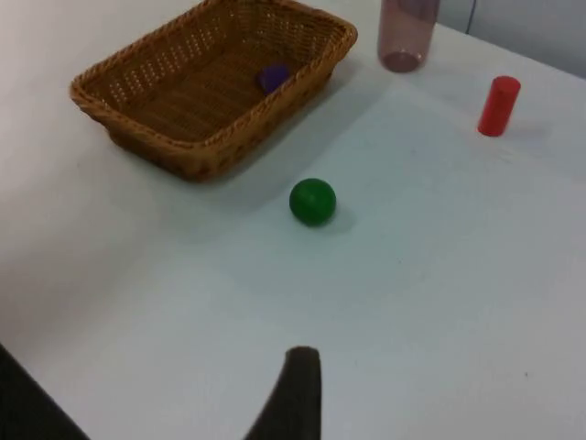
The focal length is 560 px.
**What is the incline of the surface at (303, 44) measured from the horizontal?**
73 deg

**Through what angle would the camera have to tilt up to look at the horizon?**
47 deg

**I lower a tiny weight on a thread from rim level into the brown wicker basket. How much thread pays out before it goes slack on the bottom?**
0.059 m

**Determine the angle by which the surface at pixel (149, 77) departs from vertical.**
16 deg

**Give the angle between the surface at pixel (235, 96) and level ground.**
0 deg

